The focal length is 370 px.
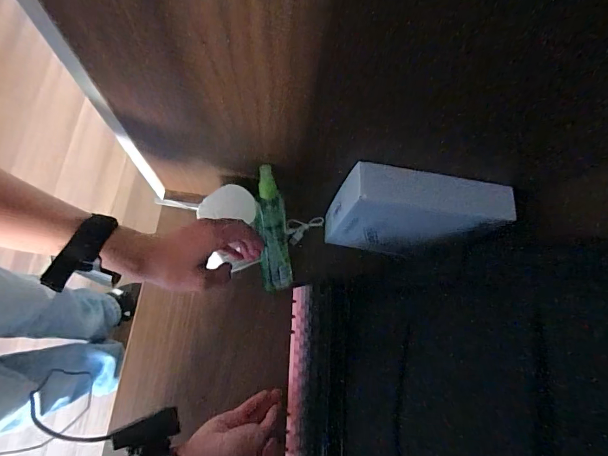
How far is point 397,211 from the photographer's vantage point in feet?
1.570

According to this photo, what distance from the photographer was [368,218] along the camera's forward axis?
0.518 meters

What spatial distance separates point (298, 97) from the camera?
35.5 cm

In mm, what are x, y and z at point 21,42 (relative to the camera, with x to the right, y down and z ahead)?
(-1038, -679, 1359)

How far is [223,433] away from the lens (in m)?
0.448

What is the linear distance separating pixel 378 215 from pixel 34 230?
0.388 metres

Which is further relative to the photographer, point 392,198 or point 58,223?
point 392,198

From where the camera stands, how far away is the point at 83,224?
36.0 cm

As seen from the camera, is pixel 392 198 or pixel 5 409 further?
pixel 5 409

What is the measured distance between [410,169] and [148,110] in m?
0.305

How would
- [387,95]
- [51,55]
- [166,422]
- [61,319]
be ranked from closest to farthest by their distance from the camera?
[387,95], [166,422], [61,319], [51,55]

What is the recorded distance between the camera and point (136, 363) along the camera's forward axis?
1.803 ft

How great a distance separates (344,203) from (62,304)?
0.722 m

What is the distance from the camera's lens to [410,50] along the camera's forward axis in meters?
0.295

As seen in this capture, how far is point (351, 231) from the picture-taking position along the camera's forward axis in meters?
0.572

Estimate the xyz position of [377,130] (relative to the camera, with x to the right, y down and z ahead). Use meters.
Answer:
(0.078, -0.105, 0.397)

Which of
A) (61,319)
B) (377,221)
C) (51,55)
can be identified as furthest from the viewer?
(51,55)

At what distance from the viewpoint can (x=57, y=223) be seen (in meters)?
0.351

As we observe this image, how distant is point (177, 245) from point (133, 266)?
48mm

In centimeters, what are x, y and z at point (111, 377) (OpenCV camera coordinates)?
(-53.1, 41.2, 101.8)

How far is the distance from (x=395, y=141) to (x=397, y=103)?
0.060 meters

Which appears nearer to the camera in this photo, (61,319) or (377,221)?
(377,221)

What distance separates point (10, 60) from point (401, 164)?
63.85 inches
